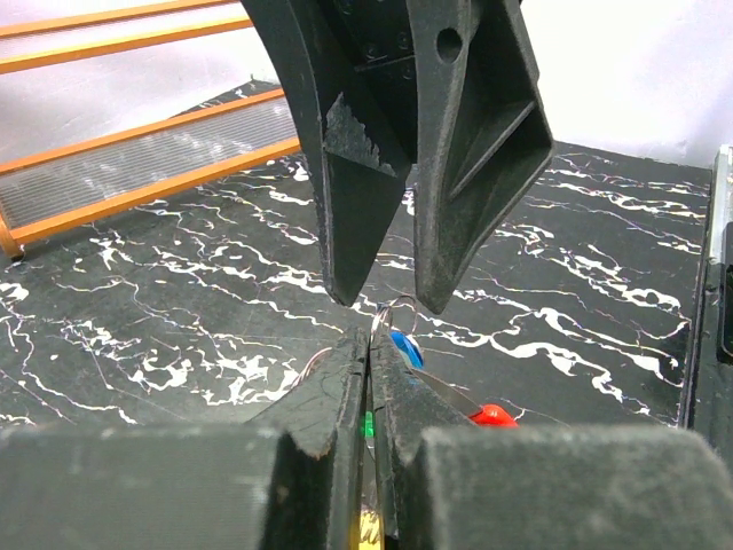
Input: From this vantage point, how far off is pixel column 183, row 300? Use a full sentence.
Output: The z-distance from the camera to pixel column 183, row 300 is 42.1 cm.
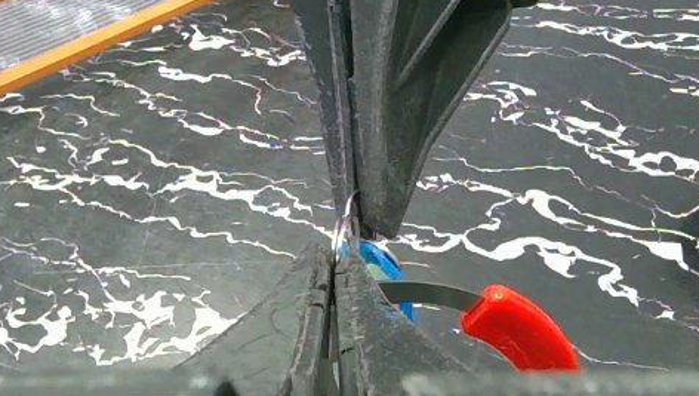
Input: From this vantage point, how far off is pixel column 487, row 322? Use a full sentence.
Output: The z-distance from the camera to pixel column 487, row 322 is 17.2 cm.
